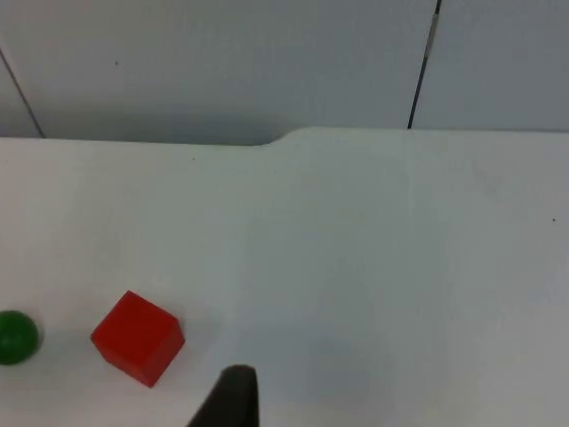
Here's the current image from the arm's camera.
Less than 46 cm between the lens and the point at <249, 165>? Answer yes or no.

no

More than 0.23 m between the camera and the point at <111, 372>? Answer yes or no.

yes

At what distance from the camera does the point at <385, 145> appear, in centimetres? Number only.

63.8

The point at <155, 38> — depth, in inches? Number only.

22.2

